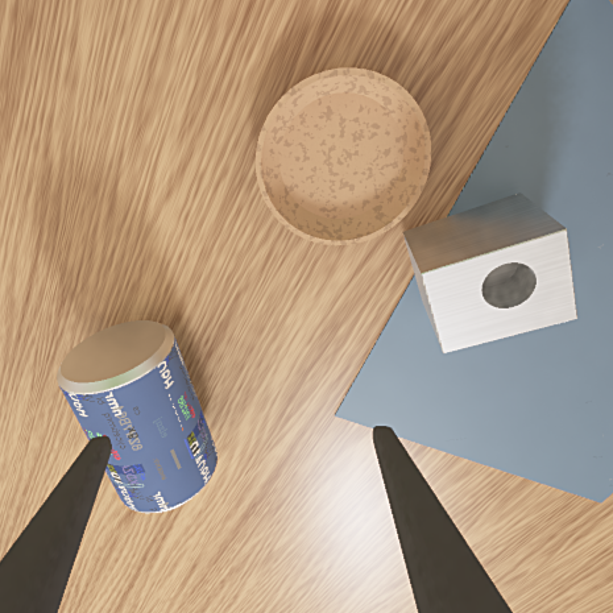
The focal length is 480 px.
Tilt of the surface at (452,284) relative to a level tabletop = 0°
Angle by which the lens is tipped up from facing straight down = 29°
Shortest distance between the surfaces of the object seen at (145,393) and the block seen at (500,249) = 14.8 cm
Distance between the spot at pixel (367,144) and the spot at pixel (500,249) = 8.8 cm
